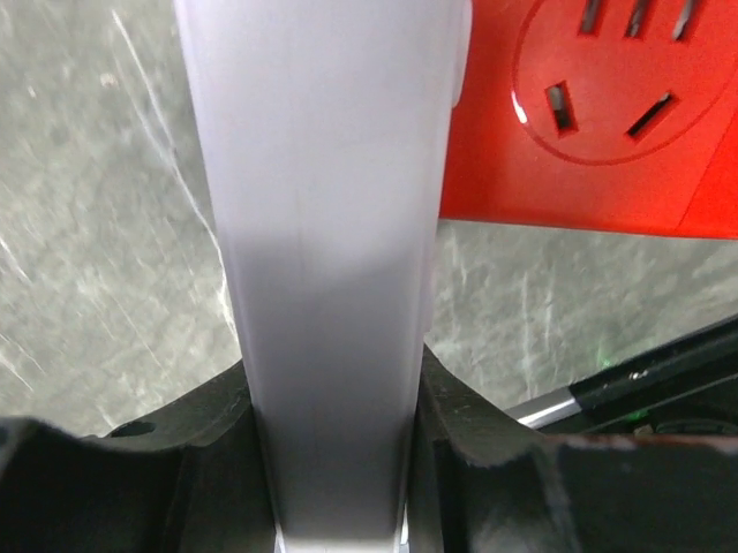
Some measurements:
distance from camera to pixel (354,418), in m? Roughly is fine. around 0.09 meters
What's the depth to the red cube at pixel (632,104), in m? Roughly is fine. around 0.07 meters
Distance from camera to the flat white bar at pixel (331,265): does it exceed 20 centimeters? nope
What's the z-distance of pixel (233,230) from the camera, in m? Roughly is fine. around 0.07 meters
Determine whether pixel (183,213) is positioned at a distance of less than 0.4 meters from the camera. yep
